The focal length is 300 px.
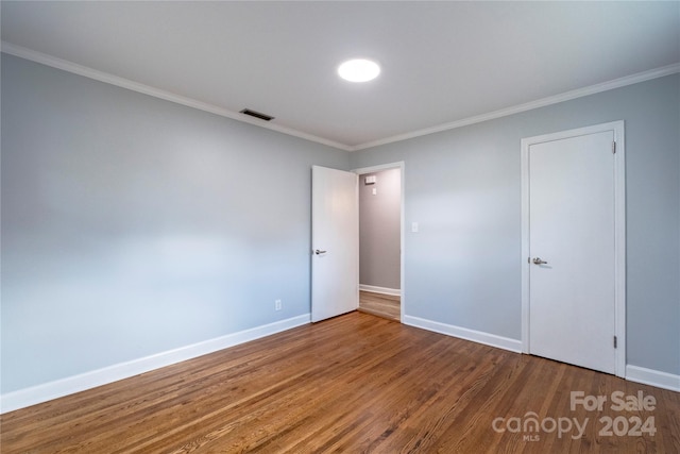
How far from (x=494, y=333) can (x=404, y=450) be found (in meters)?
1.96

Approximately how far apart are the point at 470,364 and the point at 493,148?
221 cm

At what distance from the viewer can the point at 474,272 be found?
332cm

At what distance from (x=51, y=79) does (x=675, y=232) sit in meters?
4.83

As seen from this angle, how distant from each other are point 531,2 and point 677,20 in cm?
97

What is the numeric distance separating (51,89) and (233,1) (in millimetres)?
1659

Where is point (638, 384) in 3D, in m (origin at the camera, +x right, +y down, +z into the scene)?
(2.37, 1.25, 2.37)

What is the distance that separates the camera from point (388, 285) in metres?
5.65

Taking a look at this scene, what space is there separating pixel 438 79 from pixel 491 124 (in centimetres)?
114

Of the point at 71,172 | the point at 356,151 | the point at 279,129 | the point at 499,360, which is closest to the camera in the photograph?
the point at 71,172

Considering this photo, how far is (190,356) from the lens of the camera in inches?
113

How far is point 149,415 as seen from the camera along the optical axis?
202cm

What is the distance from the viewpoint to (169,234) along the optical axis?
2750 millimetres

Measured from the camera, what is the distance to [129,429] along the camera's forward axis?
1880mm

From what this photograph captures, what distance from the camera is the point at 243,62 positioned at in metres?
2.22

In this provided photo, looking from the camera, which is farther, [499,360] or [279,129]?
[279,129]

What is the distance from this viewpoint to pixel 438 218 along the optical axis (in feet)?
11.9

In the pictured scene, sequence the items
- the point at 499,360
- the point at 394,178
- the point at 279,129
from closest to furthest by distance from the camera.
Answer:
the point at 499,360 → the point at 279,129 → the point at 394,178

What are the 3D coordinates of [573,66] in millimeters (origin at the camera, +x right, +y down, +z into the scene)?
(1779, -1224, 2273)

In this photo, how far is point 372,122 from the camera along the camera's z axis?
3.49 metres

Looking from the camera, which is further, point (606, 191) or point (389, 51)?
point (606, 191)

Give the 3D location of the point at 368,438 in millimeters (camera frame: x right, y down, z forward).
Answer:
(169, 1271, 1792)

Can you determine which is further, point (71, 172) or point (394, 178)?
point (394, 178)
